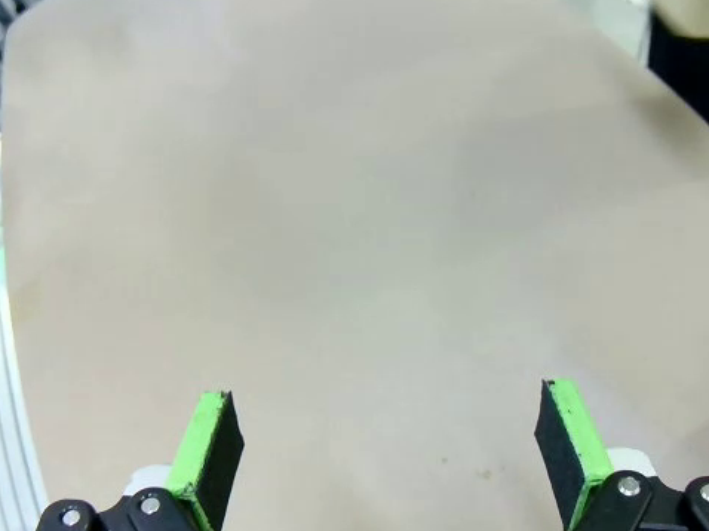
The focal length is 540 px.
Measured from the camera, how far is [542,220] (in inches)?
14.38

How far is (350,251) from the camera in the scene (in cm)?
38.5

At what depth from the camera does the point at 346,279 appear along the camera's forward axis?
14.81 inches

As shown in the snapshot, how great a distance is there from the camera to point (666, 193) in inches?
13.89

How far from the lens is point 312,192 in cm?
41.6

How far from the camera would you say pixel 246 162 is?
1.459 feet

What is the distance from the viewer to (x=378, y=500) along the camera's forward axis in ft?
0.999

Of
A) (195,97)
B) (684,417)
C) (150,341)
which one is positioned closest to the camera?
(684,417)

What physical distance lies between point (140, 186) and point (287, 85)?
0.533ft

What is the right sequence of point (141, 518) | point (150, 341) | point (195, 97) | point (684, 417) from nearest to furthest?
point (141, 518) < point (684, 417) < point (150, 341) < point (195, 97)

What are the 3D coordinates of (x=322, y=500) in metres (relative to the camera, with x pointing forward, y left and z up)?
(0.311, 0.020, -0.144)

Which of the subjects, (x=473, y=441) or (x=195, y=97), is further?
(x=195, y=97)

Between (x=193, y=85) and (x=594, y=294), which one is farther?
(x=193, y=85)

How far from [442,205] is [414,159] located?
48 millimetres

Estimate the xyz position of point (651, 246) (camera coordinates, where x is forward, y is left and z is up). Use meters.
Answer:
(0.338, -0.206, 0.013)

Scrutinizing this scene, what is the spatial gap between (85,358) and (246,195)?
18.7 cm

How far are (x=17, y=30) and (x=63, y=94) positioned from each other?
11.53 inches

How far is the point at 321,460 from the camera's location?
32.3cm

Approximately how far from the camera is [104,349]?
0.393 meters

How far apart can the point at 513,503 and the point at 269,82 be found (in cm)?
40.8

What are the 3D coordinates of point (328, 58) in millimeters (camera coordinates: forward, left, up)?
(485, 26, 194)

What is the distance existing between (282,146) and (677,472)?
0.382 metres
